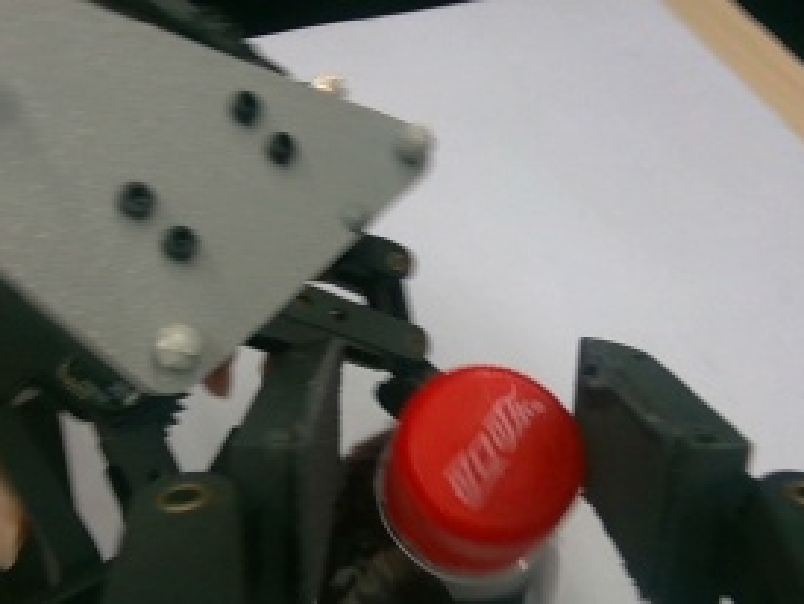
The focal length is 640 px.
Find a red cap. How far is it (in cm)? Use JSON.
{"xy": [485, 461], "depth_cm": 8.5}
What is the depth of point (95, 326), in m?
0.06
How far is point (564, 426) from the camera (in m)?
0.09
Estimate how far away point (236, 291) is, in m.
0.07
